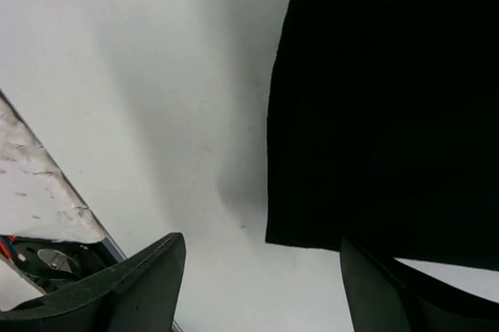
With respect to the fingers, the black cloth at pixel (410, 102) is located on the right.
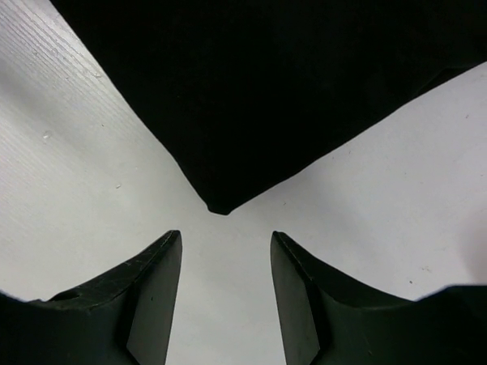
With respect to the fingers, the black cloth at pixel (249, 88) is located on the right.
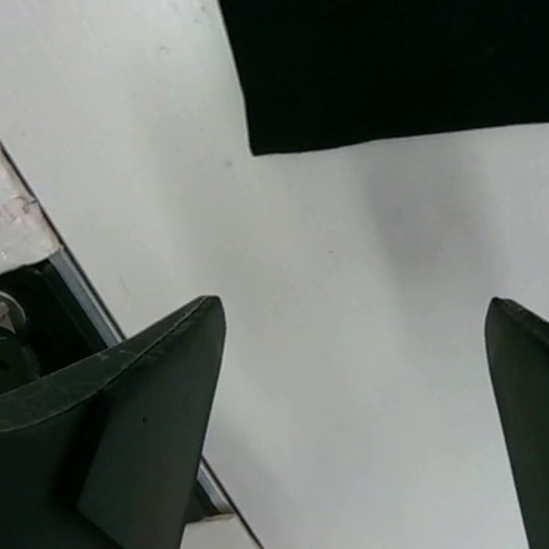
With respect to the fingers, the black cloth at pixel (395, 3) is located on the right.
